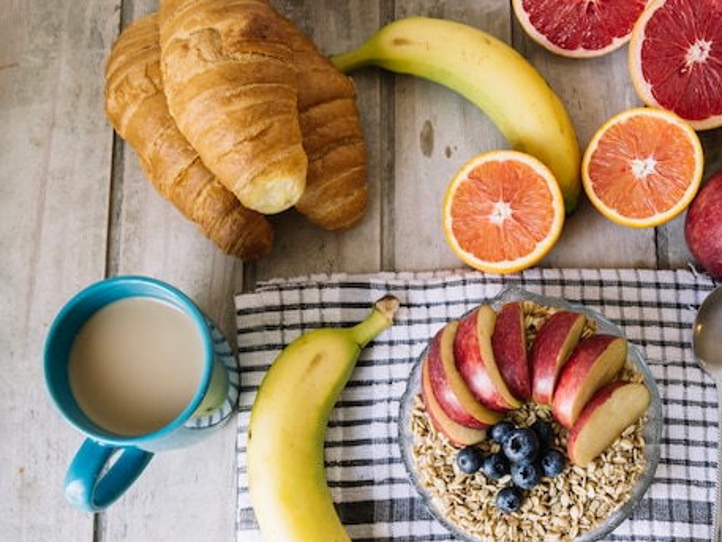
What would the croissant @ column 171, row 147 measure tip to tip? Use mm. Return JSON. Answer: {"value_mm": 147}
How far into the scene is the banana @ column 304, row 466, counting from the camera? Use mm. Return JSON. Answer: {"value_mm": 780}
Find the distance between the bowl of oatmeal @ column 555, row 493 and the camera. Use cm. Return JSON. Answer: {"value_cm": 74.0}
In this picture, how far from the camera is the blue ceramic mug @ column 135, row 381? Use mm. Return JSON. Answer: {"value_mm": 760}
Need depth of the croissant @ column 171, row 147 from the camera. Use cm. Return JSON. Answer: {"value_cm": 78.0}
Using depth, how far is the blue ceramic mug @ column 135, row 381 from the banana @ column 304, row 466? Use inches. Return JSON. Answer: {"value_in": 4.2}
